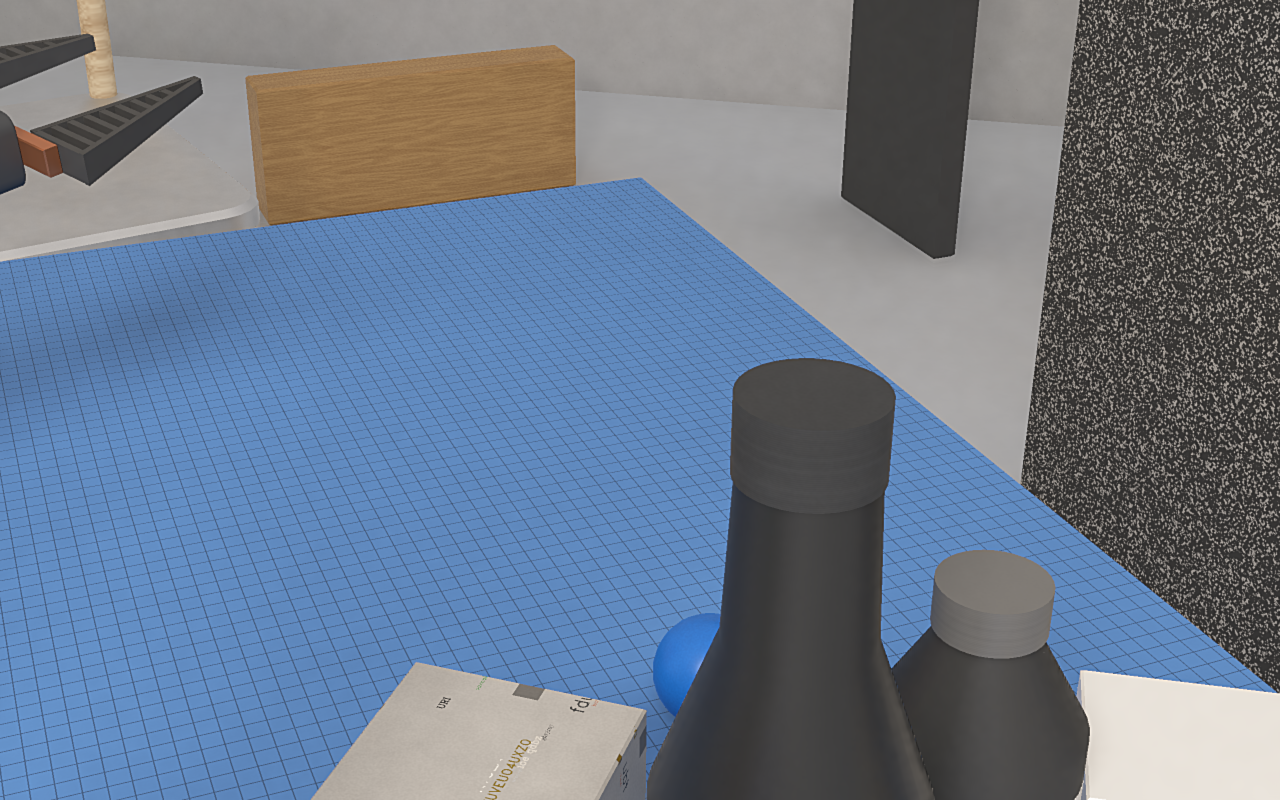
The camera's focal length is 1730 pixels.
- farther target (the spot at x=385, y=666, the bottle located at x=993, y=686): The spot at x=385, y=666.
- distance camera to the spot at x=452, y=401: 826mm.
- depth at the spot at x=1005, y=389: 2247mm.
- lens-to-spot at x=650, y=752 distance: 590mm.
- the spot at x=1226, y=276 depth from viewpoint: 1111mm.
- farther one between the spot at x=412, y=784 and the spot at x=682, y=674: The spot at x=682, y=674.
